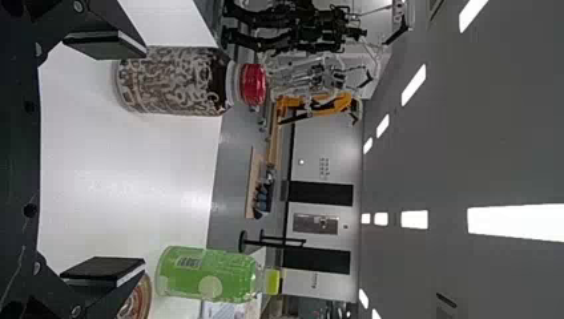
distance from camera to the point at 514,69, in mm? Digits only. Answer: 2621
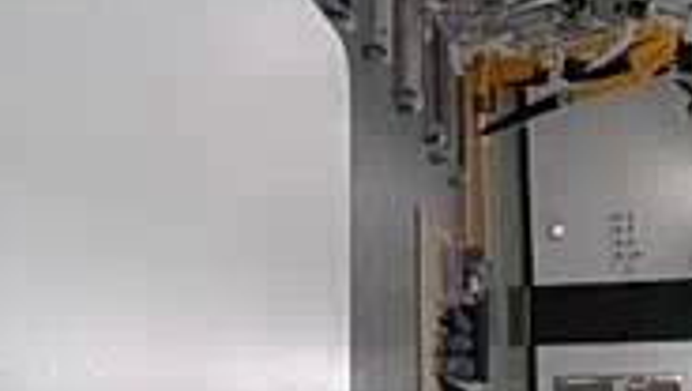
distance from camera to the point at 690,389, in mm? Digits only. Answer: 7998
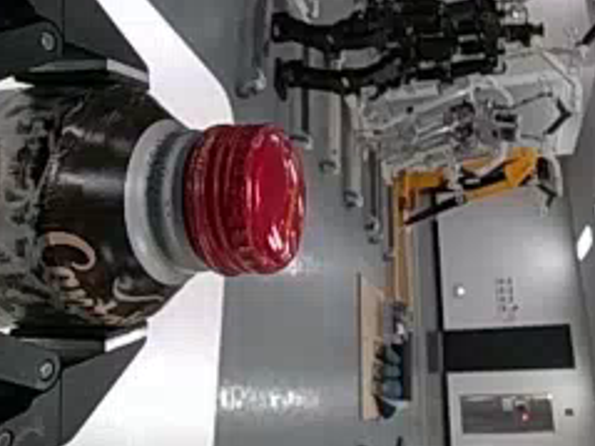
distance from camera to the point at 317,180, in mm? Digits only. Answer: 3703
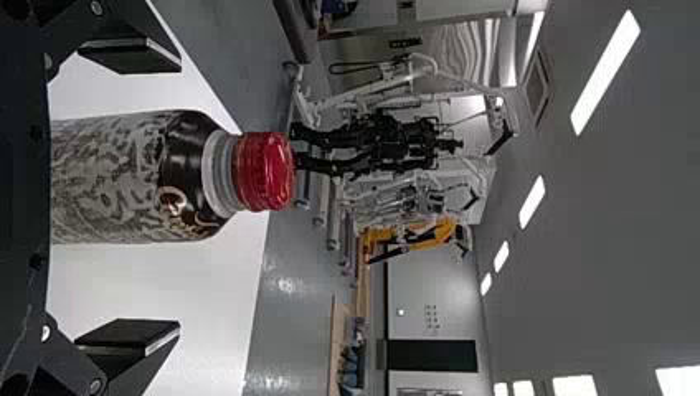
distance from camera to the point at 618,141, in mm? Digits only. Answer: 3077
